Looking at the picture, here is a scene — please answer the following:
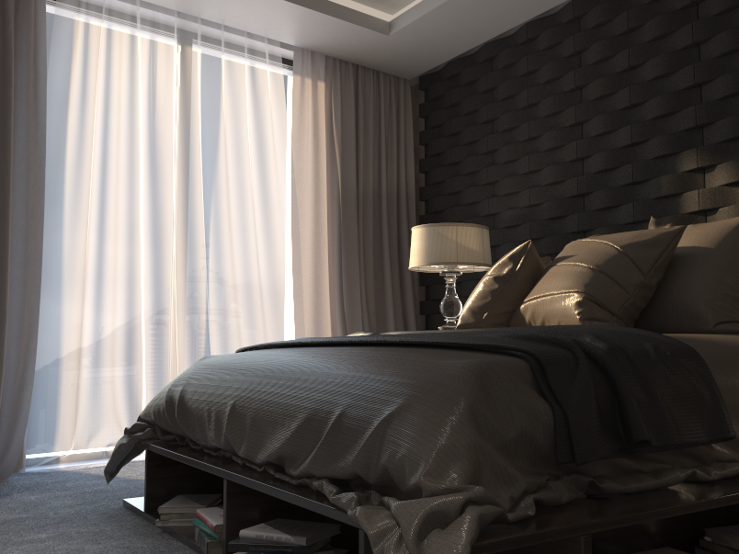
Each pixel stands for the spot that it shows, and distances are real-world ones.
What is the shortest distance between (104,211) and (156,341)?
75cm

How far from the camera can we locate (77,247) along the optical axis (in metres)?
4.35

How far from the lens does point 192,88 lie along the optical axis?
4798 millimetres

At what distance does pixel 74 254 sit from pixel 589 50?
2891 mm

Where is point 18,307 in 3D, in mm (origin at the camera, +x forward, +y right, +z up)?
(4090, -1643, -141)

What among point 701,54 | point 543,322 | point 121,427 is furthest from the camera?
point 121,427

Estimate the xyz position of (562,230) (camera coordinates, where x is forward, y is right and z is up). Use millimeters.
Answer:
(4391, 1071, 260)

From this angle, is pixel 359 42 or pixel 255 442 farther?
pixel 359 42

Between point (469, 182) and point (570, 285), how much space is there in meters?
2.48

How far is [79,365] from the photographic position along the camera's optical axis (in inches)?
172

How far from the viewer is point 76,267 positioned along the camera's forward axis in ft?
14.2

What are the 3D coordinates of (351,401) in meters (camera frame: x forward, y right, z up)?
(1.83, -0.04, -0.28)

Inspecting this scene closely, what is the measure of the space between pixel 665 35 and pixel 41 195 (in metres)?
3.17

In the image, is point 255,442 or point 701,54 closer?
point 255,442

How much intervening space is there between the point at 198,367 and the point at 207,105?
2400mm

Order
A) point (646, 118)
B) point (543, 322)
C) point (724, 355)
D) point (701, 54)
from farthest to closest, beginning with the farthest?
point (646, 118)
point (701, 54)
point (543, 322)
point (724, 355)

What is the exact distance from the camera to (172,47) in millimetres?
4738

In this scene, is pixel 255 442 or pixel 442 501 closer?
pixel 442 501

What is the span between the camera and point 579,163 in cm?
431

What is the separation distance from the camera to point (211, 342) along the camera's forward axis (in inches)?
191

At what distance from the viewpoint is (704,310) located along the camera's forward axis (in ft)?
8.71

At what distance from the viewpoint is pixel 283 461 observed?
2.08 m

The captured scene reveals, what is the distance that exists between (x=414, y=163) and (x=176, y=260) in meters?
1.96
